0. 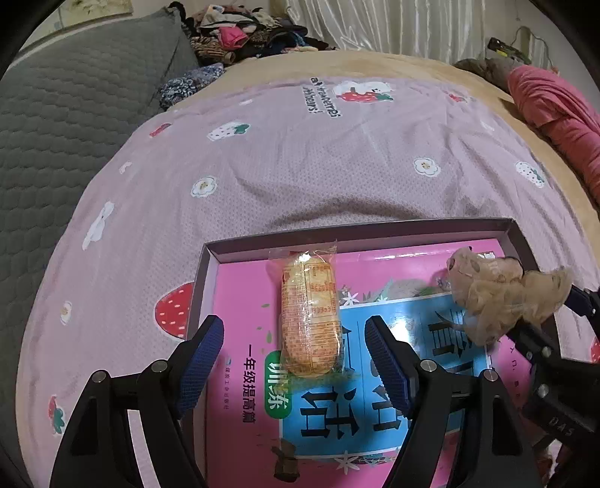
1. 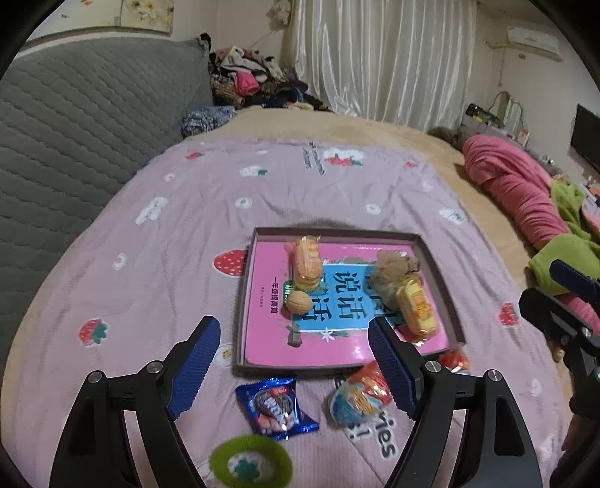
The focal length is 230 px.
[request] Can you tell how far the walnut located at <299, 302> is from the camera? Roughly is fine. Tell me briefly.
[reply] That's 29cm.
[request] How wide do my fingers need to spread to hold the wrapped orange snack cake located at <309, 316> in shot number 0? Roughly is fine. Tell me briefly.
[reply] I'd estimate 4cm.
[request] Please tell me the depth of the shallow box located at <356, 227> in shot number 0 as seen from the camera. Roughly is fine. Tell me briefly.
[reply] 18cm, roughly.
